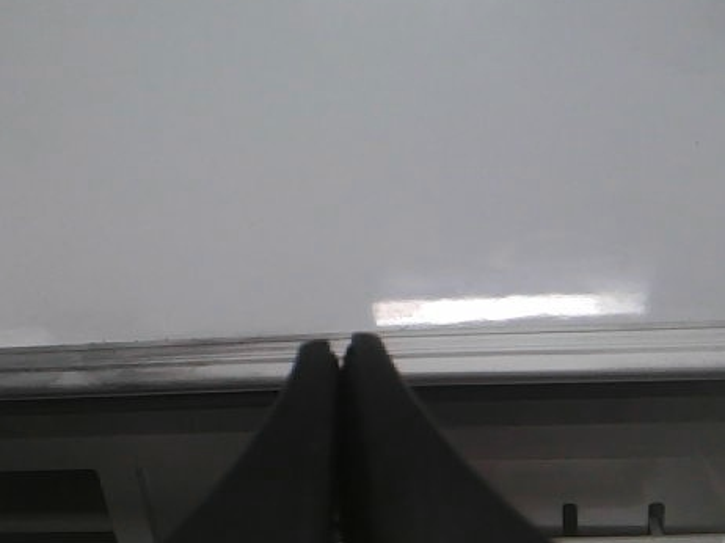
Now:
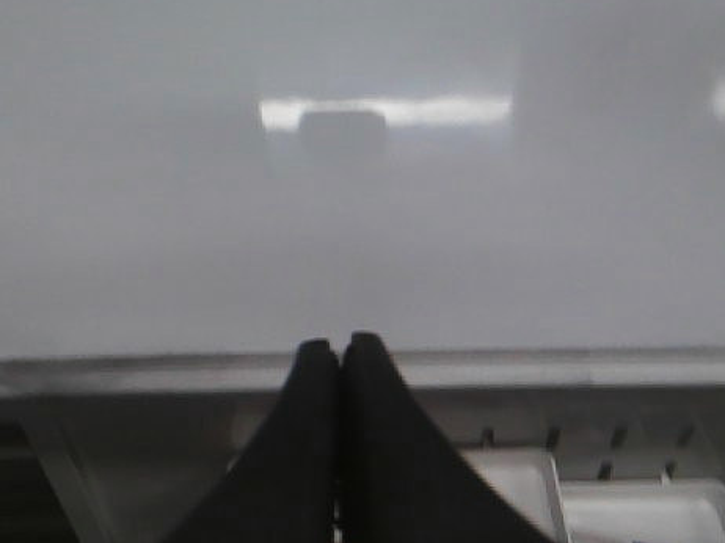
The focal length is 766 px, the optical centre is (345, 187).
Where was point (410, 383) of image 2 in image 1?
[545, 370]
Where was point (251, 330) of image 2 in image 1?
[353, 308]
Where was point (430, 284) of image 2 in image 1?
[562, 249]
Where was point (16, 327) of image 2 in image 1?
[100, 307]
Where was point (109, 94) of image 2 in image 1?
[210, 44]
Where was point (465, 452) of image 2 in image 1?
[627, 542]
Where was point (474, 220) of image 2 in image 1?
[609, 167]
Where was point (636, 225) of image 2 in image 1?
out of view
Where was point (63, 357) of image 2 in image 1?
[145, 343]
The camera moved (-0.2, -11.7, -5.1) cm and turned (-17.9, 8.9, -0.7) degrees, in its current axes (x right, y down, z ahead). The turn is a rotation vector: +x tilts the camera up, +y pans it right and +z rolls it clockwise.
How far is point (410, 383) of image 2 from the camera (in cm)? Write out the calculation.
Match in image 1: (545, 370)
Lens distortion: small
Corrected for the turn = (545, 370) rotated by (17.9, -8.9, 0.7) degrees = (417, 127)
Parallax in y = 127 - 383 = -256 px
Pixels from centre = 127 - 187 = -60 px
Depth = (focal length * move down - pixels from centre * move ahead) / parallax = (766 * (-11.7) - (-60) * (-5.1)) / (-256) = (-8962.2 - 306) / (-256) = -9268.2 / (-256) = 36.2 cm
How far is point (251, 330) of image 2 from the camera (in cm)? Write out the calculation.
Match in image 1: (353, 308)
Lens distortion: small
Corrected for the turn = (353, 308) rotated by (17.9, -8.9, 0.7) degrees = (232, 66)
Parallax in y = 66 - 330 = -264 px
Pixels from centre = 66 - 187 = -121 px
Depth = (focal length * move down - pixels from centre * move ahead) / parallax = (766 * (-11.7) - (-121) * (-5.1)) / (-264) = (-8962.2 - 617.1) / (-264) = -9579.3 / (-264) = 36.3 cm
